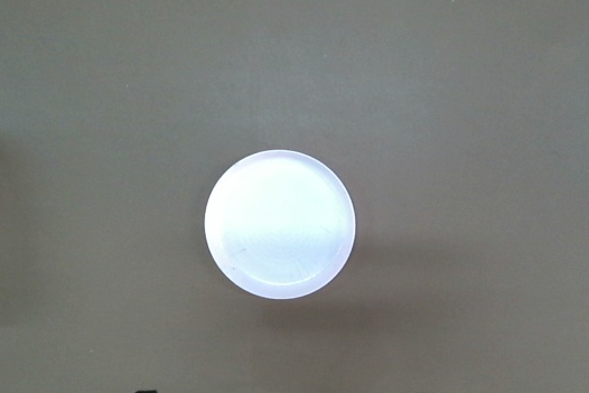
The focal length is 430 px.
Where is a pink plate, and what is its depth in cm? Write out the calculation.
Position in the image: (280, 224)
Endpoints: (204, 225), (355, 225)
Size in pixels = 355 - 204 = 151 px
Physical size ~ 18.7 cm
Distance = focal length * physical size / size in pixels = 430 * 18.7 / 151 = 53.3 cm
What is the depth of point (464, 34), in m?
0.51
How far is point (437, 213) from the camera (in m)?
0.55
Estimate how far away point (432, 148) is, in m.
0.53
